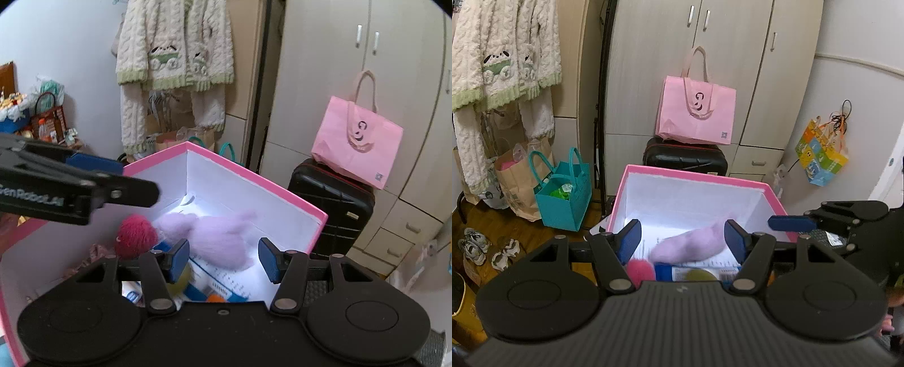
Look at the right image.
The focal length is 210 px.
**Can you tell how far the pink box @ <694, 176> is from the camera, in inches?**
11.0

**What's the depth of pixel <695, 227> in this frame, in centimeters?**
32.7

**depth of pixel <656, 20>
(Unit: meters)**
0.705

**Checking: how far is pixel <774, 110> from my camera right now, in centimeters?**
103.2

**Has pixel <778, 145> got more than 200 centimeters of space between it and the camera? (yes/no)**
No

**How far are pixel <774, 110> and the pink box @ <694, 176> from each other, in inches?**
37.9

